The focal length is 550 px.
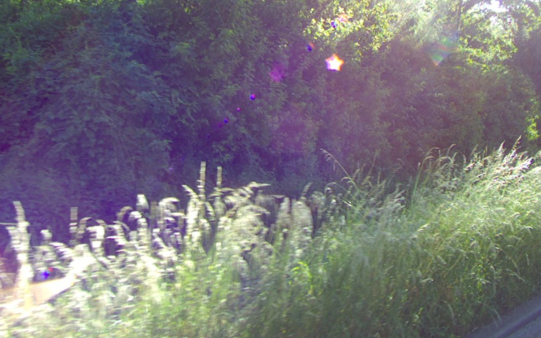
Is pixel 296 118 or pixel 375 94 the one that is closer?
pixel 296 118

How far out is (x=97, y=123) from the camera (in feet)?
22.3

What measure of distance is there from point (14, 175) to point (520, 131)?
21155mm

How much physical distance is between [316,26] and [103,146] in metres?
5.96

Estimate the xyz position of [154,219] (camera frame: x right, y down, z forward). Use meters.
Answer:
(-1.62, 0.69, 7.53)

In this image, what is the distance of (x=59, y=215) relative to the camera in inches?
234

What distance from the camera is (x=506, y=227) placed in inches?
221

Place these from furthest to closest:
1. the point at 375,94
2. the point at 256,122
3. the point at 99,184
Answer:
the point at 375,94 > the point at 256,122 > the point at 99,184

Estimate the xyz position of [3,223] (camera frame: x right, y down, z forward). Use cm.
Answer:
(-276, 56, 537)

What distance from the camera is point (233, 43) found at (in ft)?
28.7

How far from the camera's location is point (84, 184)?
6.55 metres

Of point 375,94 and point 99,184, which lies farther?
point 375,94

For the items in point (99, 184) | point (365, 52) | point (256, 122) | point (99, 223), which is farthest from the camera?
point (365, 52)

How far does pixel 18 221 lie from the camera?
557 cm

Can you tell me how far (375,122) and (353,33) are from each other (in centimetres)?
197

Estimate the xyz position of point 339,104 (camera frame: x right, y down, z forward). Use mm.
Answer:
(1483, -1372, 12292)

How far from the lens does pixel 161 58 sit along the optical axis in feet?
27.0

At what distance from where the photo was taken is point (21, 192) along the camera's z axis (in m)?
5.64

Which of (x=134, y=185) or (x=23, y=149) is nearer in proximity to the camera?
(x=134, y=185)

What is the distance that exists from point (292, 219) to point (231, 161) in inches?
53.5

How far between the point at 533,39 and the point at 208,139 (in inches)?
1651

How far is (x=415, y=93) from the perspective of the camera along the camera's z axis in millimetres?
13598

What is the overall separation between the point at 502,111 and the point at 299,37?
12917 millimetres
